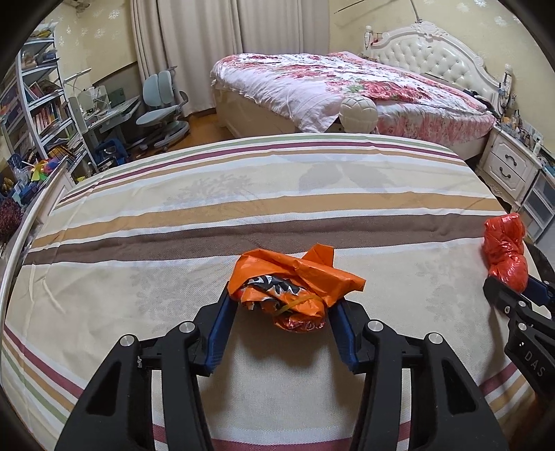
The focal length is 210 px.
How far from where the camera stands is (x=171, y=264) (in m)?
0.14

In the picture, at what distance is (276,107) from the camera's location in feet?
1.81

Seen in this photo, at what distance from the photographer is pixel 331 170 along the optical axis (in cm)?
20.6

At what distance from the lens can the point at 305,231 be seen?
15.6 cm

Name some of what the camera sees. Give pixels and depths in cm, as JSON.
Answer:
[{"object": "bedspread", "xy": [242, 194], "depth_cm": 19.0}, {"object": "crumpled orange wrapper", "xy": [291, 290], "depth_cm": 9.1}, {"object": "floral bed", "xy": [330, 80], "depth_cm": 52.7}]

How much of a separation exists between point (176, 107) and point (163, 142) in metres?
0.38

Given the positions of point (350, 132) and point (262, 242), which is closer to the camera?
point (262, 242)

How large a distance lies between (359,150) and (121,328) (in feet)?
0.98

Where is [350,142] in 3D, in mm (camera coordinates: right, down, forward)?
(92, -118, 249)

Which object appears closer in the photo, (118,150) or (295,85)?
(295,85)

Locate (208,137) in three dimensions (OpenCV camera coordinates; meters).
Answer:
(-0.672, -0.894, 1.762)

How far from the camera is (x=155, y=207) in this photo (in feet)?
0.62

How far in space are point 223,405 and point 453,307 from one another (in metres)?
0.16

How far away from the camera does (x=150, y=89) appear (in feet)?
4.87

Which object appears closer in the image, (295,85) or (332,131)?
(332,131)

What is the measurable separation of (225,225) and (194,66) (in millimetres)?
2621

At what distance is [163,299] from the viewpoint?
0.13 m

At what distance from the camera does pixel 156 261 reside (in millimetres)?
147
